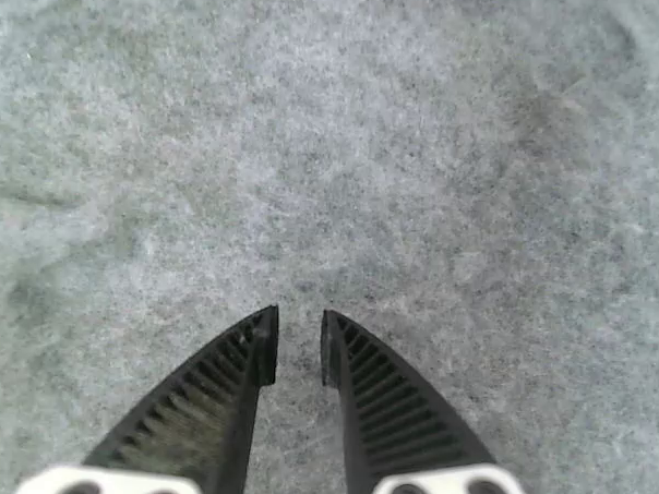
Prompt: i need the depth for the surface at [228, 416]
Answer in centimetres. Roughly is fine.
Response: 9cm

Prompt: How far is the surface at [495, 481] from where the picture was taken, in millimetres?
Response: 77mm

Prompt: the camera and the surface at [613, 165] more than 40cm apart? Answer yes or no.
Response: no

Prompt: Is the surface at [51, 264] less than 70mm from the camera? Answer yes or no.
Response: no

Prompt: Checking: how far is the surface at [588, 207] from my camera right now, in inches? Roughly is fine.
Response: 6in

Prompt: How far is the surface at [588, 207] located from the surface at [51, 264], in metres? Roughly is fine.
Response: 0.15m

